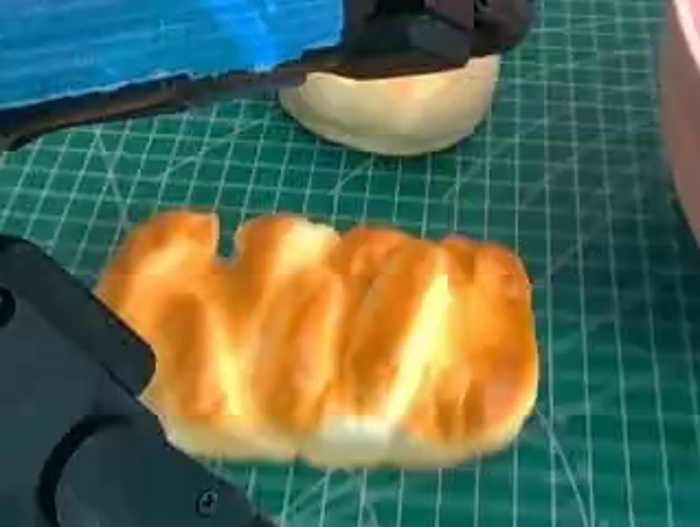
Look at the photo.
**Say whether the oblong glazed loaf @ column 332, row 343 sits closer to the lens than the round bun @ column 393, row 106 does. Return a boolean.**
True

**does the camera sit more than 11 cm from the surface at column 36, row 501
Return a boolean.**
False

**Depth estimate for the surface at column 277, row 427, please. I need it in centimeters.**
It's roughly 19.9 cm from the lens.

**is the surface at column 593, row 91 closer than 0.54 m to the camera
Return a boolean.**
True

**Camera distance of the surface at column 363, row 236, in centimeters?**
That's 22.1 cm.

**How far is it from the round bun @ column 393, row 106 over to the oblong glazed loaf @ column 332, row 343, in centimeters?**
It's about 8.7 cm.

